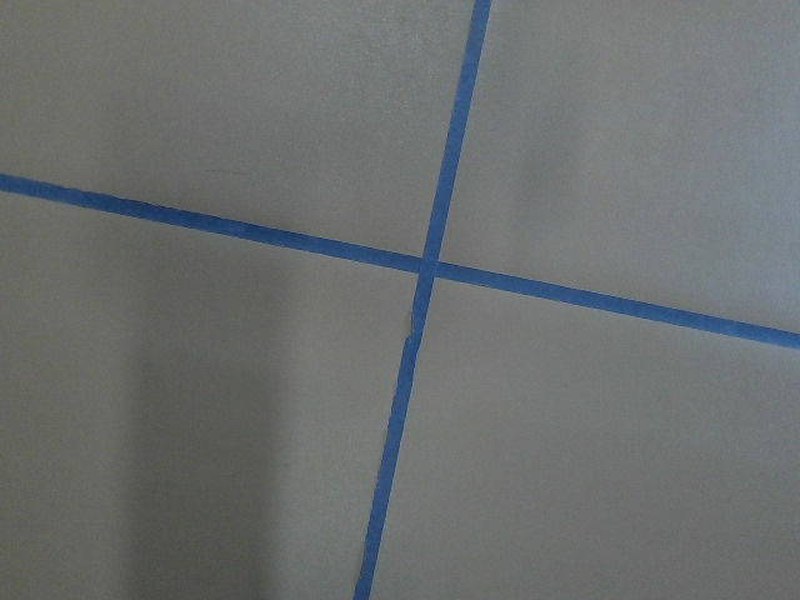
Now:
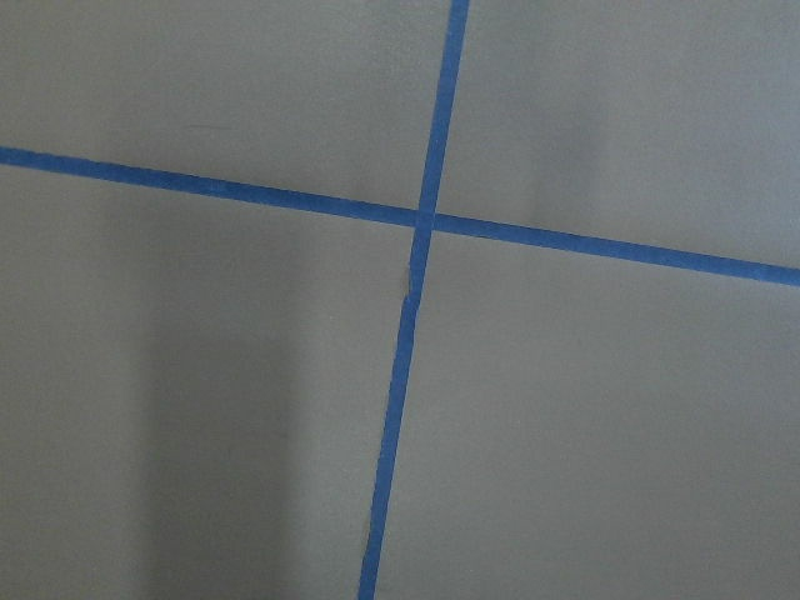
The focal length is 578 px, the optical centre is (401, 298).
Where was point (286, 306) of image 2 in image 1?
[295, 342]
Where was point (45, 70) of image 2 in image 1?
[78, 111]
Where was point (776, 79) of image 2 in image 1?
[750, 154]
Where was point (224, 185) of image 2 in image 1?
[242, 227]
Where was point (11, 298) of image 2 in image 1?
[31, 324]
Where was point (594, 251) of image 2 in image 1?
[582, 303]
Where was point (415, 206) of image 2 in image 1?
[420, 255]
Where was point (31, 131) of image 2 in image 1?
[61, 168]
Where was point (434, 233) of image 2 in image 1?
[436, 279]
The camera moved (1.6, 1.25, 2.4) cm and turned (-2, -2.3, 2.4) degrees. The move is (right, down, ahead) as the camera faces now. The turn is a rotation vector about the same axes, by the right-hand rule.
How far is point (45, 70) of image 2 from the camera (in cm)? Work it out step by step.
In image 1: (78, 111)
Lens distortion: small
With the camera's turn undone = (78, 111) rotated by (2, 2.3, -2.4) degrees = (97, 106)
Parallax in x = 97 − 45 = 52 px
Pixels from centre = 97 − 401 = -304 px
Depth = (focal length × move right − pixels from centre × move ahead) / parallax = (578 × 1.6 − (-304) × 2.4) / 52 = (924.8 − (-729.6)) / 52 = 1654.4 / 52 = 31.8 cm
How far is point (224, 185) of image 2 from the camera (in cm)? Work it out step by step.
In image 1: (242, 227)
Lens distortion: small
With the camera's turn undone = (242, 227) rotated by (2, 2.3, -2.4) degrees = (263, 213)
Parallax in x = 263 − 224 = 39 px
Pixels from centre = 263 − 401 = -138 px
Depth = (focal length × move right − pixels from centre × move ahead) / parallax = (578 × 1.6 − (-138) × 2.4) / 39 = (924.8 − (-331.2)) / 39 = 1256 / 39 = 32.2 cm
